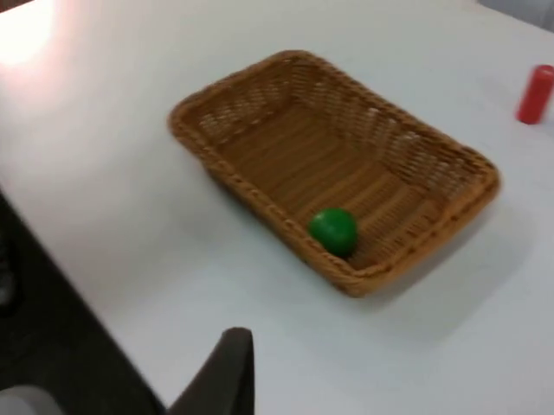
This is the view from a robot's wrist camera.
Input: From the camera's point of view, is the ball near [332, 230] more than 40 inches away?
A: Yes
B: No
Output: B
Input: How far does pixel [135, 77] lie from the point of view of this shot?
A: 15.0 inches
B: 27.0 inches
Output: B
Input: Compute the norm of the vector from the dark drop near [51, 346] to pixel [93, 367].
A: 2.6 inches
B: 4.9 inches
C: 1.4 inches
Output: B
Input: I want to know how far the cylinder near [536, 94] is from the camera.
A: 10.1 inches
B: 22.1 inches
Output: B
